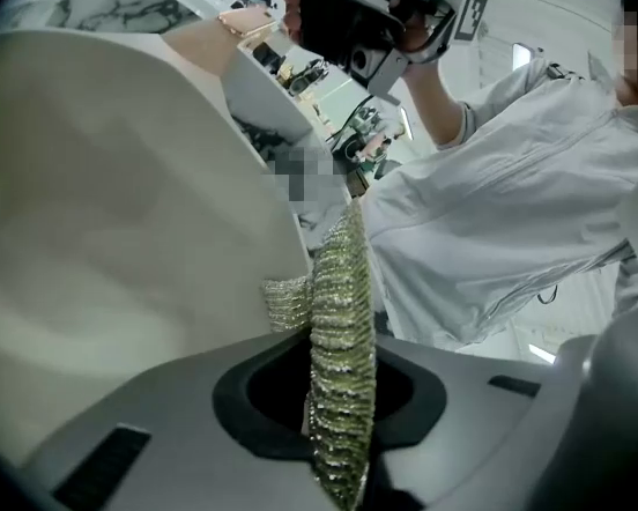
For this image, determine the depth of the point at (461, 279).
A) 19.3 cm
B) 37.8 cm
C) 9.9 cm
A)
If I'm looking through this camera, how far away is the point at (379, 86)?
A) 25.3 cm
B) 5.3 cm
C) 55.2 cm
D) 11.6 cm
D)
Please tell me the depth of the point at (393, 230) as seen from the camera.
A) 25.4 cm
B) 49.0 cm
A)
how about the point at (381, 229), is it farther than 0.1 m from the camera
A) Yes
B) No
A)
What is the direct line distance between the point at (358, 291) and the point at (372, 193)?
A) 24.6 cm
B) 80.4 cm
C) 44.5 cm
A)
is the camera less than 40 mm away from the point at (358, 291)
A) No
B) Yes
A)
